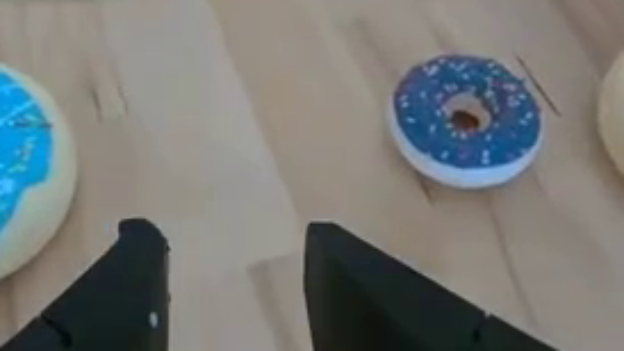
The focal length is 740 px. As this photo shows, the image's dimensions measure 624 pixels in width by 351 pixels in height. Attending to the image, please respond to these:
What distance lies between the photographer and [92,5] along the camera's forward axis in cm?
29.2

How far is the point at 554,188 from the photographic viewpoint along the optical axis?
0.26 metres

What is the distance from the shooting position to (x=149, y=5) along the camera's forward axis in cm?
29.4

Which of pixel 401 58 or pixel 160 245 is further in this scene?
pixel 401 58

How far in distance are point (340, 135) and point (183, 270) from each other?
7.4cm

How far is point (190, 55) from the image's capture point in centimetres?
28.2

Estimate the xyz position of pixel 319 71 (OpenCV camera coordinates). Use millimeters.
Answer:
(2, -39, 282)

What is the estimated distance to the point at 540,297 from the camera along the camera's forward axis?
9.59 inches

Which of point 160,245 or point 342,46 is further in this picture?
point 342,46

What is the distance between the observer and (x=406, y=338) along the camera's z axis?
7.5cm

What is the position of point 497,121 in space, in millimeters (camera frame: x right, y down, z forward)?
(58, -18, 256)

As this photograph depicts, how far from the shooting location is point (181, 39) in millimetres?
286

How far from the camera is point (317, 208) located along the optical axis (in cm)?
25.3

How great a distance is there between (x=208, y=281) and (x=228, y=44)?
0.10 meters

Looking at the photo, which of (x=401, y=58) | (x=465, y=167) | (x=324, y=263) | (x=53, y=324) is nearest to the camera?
(x=53, y=324)

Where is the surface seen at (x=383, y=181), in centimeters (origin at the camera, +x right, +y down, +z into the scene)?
(2.3, 0.1, 26.0)

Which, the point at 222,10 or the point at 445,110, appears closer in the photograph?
the point at 445,110

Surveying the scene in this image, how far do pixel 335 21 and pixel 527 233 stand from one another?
10.5 centimetres

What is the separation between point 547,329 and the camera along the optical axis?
23.9 centimetres

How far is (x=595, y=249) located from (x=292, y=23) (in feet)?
0.43

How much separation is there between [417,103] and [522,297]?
0.224 feet

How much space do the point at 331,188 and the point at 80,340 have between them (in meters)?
0.19

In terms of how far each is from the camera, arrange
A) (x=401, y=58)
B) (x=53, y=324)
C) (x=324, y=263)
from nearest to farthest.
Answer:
(x=53, y=324), (x=324, y=263), (x=401, y=58)
